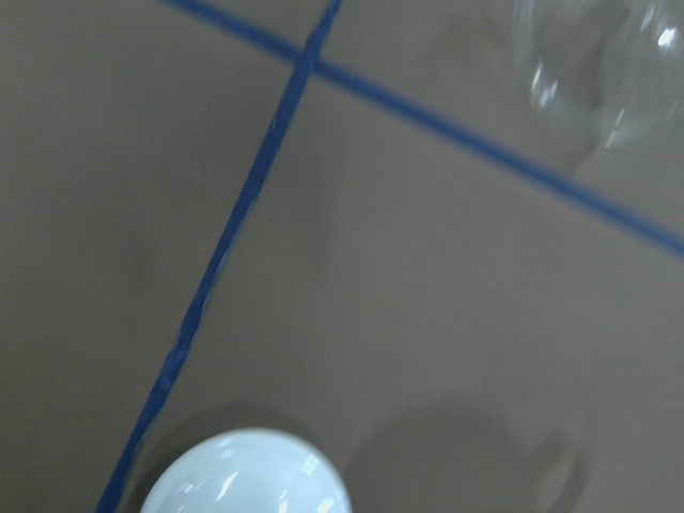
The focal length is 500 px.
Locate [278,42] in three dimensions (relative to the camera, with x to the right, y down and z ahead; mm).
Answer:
(-32, -108, 247)

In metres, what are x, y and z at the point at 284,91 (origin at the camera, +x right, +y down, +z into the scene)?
(-0.029, -0.084, 0.247)

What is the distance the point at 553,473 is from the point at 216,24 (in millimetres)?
289

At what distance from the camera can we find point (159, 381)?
244mm

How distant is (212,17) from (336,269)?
139 mm

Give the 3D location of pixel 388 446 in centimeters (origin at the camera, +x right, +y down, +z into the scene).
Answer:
(2.4, 9.6, 25.5)

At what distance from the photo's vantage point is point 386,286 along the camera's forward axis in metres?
0.249

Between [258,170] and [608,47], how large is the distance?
7.67 inches

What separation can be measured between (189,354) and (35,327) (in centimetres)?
7.3

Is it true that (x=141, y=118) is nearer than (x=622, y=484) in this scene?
Yes

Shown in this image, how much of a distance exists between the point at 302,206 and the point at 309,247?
0.067 feet

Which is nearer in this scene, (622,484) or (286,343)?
(286,343)

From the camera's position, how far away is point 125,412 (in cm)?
24.3

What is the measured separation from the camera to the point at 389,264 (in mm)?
249

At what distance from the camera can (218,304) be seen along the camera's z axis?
9.61 inches

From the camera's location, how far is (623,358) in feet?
0.865

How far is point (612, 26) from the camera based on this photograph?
10.28 inches

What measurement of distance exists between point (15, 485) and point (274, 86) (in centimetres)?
22.9

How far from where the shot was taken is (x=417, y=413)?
255 millimetres

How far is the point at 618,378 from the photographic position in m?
0.264

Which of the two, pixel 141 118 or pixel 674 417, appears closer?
pixel 141 118
